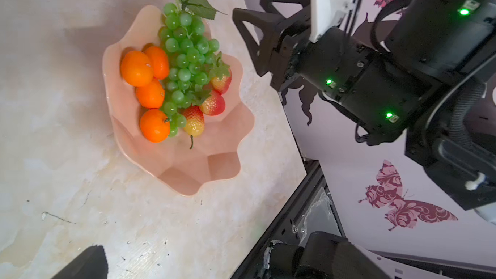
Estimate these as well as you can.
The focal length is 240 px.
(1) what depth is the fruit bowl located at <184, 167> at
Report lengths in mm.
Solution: 351
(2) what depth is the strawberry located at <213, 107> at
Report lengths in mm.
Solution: 385
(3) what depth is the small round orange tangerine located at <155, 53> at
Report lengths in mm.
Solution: 329
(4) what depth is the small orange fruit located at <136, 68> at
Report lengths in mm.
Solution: 296
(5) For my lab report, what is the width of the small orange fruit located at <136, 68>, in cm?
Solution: 3.7
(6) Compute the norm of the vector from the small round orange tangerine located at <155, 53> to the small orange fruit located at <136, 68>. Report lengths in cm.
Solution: 4.4
